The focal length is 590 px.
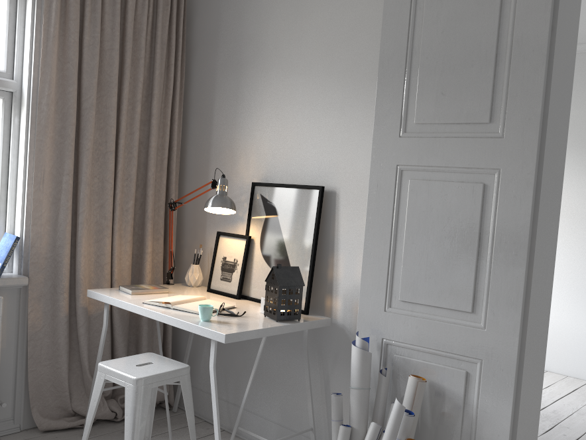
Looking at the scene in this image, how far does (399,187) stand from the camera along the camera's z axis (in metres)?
2.39

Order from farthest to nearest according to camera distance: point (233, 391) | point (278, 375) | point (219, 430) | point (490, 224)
point (233, 391)
point (278, 375)
point (219, 430)
point (490, 224)

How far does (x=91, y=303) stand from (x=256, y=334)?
1251 mm

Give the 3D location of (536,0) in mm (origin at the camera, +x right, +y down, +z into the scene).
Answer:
(873, -786, 2095)

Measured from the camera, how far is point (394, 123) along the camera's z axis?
2404 millimetres

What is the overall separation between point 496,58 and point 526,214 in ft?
1.95

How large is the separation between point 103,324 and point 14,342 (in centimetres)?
44

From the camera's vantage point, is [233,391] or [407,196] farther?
[233,391]

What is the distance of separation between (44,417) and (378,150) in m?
2.22

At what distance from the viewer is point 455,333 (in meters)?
2.25

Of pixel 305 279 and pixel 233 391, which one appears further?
pixel 233 391

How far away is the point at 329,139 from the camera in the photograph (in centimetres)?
283

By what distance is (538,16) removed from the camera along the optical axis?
82.3 inches

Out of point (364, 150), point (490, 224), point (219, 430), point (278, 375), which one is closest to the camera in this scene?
point (490, 224)

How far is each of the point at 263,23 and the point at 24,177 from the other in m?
1.48

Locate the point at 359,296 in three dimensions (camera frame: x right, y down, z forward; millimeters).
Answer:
(283, 324, 2484)

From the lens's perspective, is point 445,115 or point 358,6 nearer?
point 445,115

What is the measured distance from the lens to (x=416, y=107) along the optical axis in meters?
2.35

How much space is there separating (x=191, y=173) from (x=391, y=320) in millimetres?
1694

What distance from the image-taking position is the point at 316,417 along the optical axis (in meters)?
2.84

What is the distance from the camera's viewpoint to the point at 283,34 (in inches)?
121

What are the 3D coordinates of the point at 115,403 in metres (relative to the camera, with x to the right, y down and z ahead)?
(-0.99, 1.02, 3.28)

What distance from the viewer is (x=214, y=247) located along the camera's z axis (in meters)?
3.24
